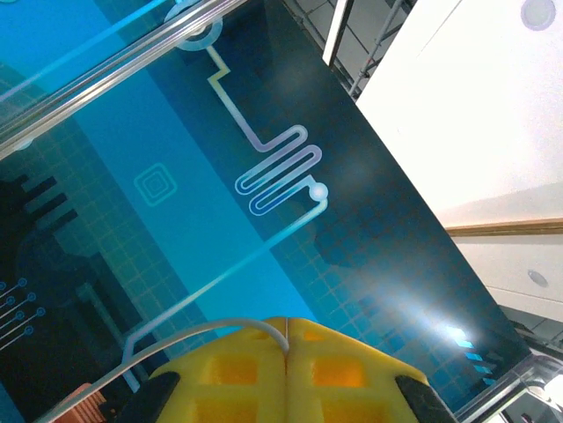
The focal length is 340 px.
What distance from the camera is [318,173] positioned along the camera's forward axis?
0.733 metres

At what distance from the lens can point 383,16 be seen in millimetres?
2683

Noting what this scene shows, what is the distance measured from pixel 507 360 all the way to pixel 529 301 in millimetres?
2158

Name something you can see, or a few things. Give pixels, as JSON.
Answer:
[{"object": "strand", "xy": [189, 335]}]

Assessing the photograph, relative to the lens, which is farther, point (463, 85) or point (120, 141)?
point (463, 85)

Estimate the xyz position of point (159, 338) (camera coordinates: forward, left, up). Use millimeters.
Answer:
(706, 253, -265)

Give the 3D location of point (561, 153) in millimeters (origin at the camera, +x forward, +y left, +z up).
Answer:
(1562, -1293, 264)

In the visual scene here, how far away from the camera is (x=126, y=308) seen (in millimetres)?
711

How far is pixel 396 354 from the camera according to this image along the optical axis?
0.705 m

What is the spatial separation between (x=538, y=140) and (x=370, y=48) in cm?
183.1

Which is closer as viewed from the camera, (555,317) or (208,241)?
(208,241)

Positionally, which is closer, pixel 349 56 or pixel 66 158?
pixel 66 158

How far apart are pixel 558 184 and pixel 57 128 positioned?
81.87 inches

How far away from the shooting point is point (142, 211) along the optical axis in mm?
727

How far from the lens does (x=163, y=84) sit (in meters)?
0.746

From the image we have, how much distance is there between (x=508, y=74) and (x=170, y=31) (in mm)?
1558

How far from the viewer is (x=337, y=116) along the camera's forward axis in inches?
29.22

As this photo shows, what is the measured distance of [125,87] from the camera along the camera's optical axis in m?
0.745
